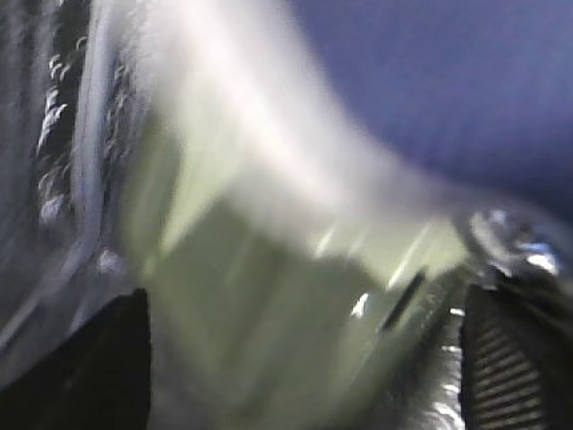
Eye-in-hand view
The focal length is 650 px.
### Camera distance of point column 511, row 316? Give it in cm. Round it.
About 10 centimetres.

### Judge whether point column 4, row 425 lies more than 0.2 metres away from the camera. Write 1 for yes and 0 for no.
0

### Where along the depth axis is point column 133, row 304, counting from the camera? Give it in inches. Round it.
About 4 inches.

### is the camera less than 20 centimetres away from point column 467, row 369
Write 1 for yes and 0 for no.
1

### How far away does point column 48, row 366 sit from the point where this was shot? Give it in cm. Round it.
About 9 centimetres.

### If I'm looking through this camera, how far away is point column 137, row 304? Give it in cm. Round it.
About 11 centimetres.

